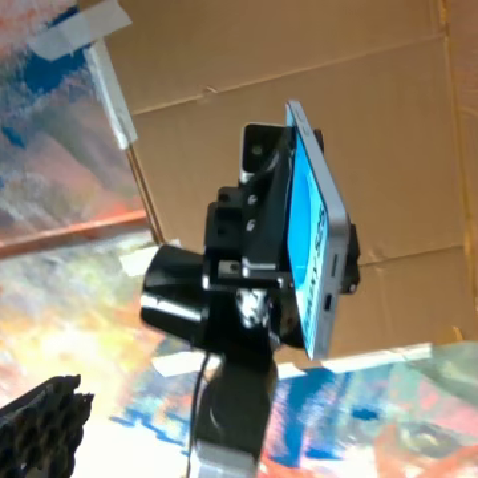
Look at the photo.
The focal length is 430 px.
How far are the gripper fingertips from the phone? No need to be exact. Use a full sentence.

Right now, the phone is 8 cm from the gripper tips.

